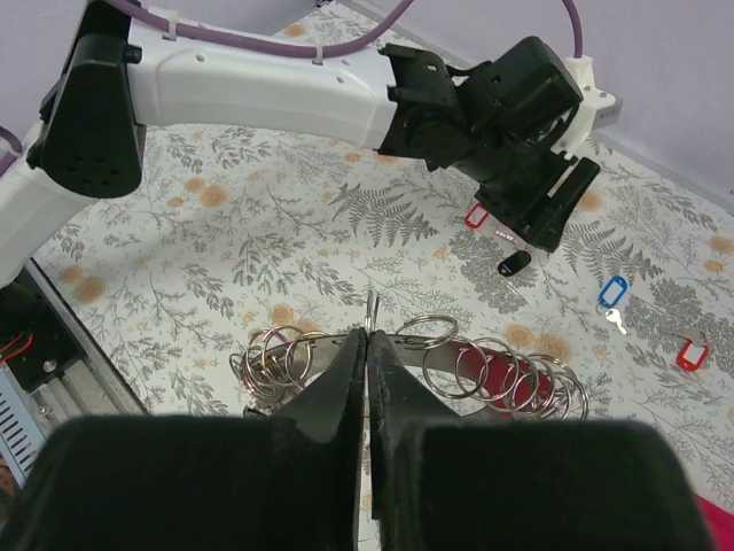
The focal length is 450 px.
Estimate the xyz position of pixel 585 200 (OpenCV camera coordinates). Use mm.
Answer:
(298, -112, 620)

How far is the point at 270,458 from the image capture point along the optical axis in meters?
0.03

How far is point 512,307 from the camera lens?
542 millimetres

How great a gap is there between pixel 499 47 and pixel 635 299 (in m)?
0.46

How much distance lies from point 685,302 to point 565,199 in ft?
0.76

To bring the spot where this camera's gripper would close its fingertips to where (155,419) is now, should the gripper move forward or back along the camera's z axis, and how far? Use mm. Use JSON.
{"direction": "back", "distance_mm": 115}

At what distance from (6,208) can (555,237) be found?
1.694ft

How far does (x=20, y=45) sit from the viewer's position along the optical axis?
63.3 cm

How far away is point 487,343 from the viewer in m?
0.52

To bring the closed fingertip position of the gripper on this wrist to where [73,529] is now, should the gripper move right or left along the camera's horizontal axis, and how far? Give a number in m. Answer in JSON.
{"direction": "left", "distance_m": 0.019}

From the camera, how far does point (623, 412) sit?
476 mm

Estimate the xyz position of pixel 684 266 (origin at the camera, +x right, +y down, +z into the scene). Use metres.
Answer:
(0.397, -0.017, 0.563)

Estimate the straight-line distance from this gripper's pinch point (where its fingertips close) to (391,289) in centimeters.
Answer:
41.1

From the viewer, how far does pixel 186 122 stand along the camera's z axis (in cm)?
31.3

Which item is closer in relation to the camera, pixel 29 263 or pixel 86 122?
pixel 86 122

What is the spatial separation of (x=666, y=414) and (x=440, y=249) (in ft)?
1.02

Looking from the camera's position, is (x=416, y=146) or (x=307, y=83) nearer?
(x=307, y=83)

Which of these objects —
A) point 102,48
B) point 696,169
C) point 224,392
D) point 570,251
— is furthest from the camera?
point 696,169

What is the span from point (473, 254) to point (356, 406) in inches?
20.40

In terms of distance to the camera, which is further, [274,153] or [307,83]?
[274,153]

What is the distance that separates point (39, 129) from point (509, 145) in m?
0.38

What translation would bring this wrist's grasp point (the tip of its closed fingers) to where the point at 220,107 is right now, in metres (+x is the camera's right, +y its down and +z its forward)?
(-0.103, -0.139, 0.160)

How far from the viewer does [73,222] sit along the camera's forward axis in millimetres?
628

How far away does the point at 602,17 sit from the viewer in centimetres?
59.1

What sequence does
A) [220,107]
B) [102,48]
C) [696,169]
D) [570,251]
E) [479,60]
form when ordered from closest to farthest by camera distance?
[102,48] < [220,107] < [570,251] < [696,169] < [479,60]

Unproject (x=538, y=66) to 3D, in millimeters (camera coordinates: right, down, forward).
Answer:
(128, -164, 341)

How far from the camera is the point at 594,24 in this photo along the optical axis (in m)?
0.60
